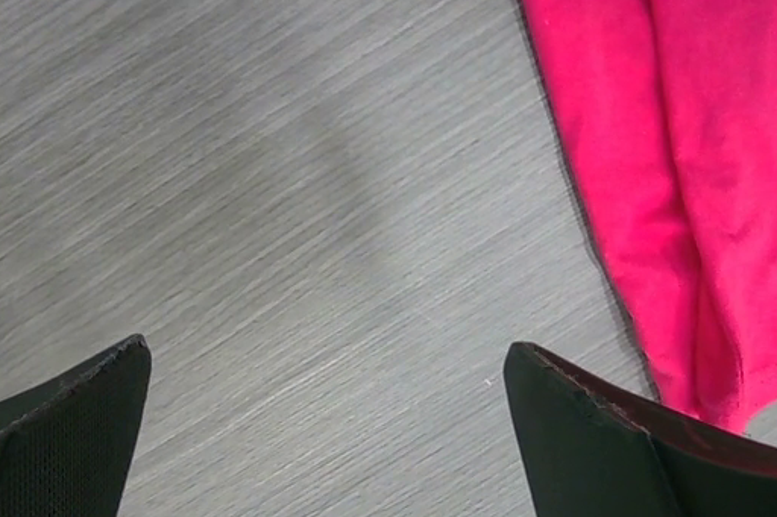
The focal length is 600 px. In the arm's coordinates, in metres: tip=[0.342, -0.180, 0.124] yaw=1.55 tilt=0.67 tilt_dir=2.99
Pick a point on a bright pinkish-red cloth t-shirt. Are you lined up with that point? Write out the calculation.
Bright pinkish-red cloth t-shirt: at (680, 25)
Where the gripper would land if it went straight down: (308, 267)
Error right in the picture ≈ 0.148 m
Error up in the picture ≈ 0.099 m
Picture right, in the arm's axes = (cos(yaw), sin(yaw)) = (cos(1.55), sin(1.55)) = (0.021, 1.000)
Picture up, in the arm's axes = (-sin(yaw), cos(yaw)) = (-1.000, 0.021)
Move = error right · picture right + error up · picture up = 0.148 · (0.021, 1.000) + 0.099 · (-1.000, 0.021) = (-0.096, 0.150) m
New position = tip + move = (0.342, -0.180) + (-0.096, 0.150) = (0.246, -0.030) m
Length of the move = √((-0.096)² + 0.150²) = 0.178 m
Lined up (within 0.02 m)? 0.178 ≥ 0.02, so no
